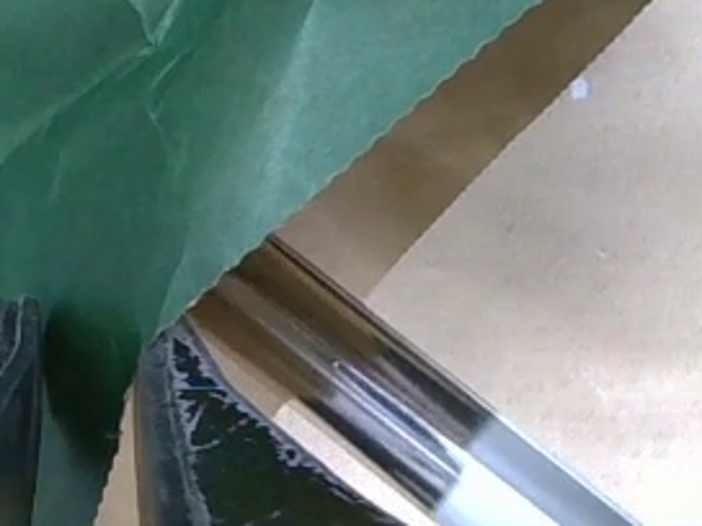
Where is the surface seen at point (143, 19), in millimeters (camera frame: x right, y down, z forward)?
(-28, -33, 146)

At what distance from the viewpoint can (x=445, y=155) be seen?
0.293m

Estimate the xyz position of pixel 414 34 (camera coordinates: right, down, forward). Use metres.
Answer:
(0.007, -0.027, 0.134)

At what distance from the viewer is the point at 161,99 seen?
143mm

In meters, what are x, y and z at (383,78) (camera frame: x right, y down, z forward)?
(0.003, -0.022, 0.134)

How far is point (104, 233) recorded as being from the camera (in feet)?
0.474

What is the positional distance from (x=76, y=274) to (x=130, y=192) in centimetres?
1.4

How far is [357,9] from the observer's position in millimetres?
133

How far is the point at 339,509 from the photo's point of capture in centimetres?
8.2

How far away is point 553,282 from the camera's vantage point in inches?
12.76

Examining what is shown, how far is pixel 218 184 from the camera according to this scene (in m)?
0.134

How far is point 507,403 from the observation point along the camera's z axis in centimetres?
32.7

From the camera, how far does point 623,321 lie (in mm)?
328

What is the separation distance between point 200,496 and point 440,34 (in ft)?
0.233
